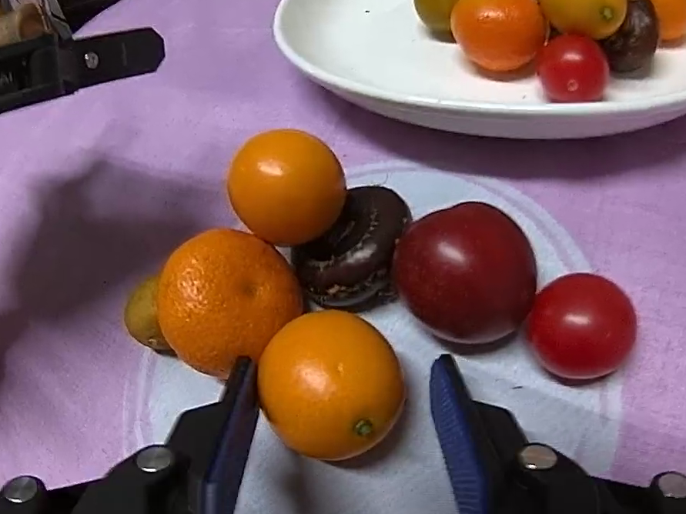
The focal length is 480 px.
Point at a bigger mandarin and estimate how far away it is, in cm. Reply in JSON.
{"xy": [230, 300], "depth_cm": 12.5}
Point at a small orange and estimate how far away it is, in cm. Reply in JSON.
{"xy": [330, 383], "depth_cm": 10.3}
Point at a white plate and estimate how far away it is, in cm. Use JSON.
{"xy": [356, 31], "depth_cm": 25.5}
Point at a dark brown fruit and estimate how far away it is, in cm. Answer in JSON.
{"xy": [356, 250], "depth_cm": 13.9}
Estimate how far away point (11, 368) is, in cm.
17.1
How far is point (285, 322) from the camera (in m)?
0.132
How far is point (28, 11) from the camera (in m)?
1.340
